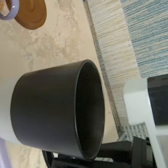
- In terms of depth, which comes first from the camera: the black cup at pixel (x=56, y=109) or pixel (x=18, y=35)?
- the black cup at pixel (x=56, y=109)
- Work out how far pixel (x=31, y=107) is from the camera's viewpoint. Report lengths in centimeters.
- about 18.7 cm
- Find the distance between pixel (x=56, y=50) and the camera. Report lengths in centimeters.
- about 48.2 cm
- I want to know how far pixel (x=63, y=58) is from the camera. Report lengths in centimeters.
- about 50.4 cm
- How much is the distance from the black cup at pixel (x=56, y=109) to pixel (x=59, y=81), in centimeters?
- about 2.3 cm
